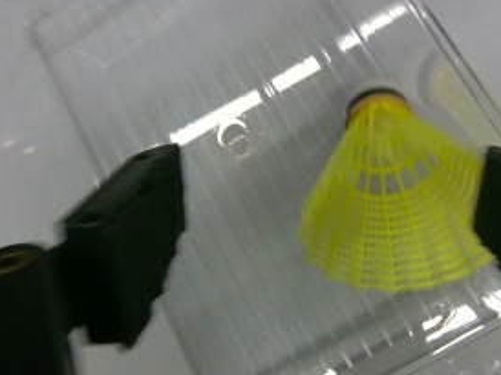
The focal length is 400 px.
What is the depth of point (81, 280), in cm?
6.7
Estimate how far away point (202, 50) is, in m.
0.202
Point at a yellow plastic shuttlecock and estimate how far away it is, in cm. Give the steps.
Position in the image: (386, 236)
Endpoints: (371, 288), (443, 134)
Size in the image = √((443 − 371)² + (288 − 134)²) = 170 px
True size ≈ 7.5 cm
Depth = focal length × true size ÷ size in the image = 400 × 7.5 ÷ 170 = 17.6 cm
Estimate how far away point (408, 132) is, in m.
0.167
